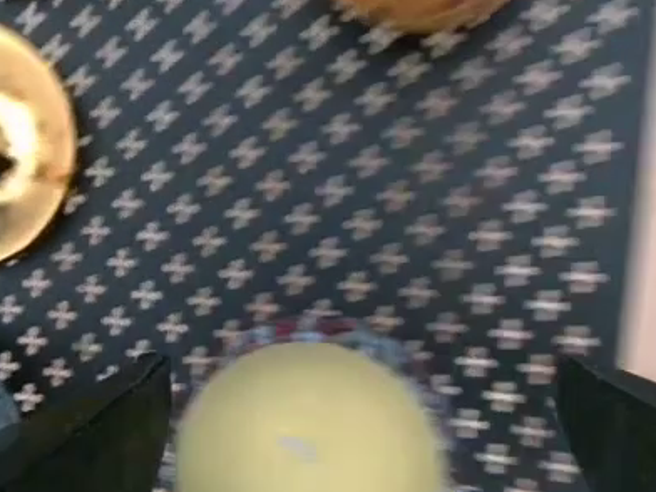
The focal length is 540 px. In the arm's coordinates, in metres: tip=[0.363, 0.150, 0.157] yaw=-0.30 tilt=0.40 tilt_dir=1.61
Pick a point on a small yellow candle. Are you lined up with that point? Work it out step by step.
Small yellow candle: pixel (303, 459)
Where the gripper would land: (370, 382)
Offset right in the image: about -0.013 m
Offset up in the image: about -0.016 m
Image right, in the arm's axes = (cos(yaw), sin(yaw)) = (cos(-0.30), sin(-0.30)) = (0.955, -0.296)
Image up, in the arm's axes = (-sin(yaw), cos(yaw)) = (0.296, 0.955)
Move = offset right * image right + offset up * image up = -0.013 * (0.955, -0.296) + (-0.016) * (0.296, 0.955) = (-0.017, -0.011) m
New position = tip + move = (0.363, 0.150) + (-0.017, -0.011) = (0.346, 0.139) m
Distance to move = sqrt((-0.017)^2 + (-0.011)^2) = 0.02025 m
Lined up (within 0.02 m)? 0.02025 >= 0.02, so no
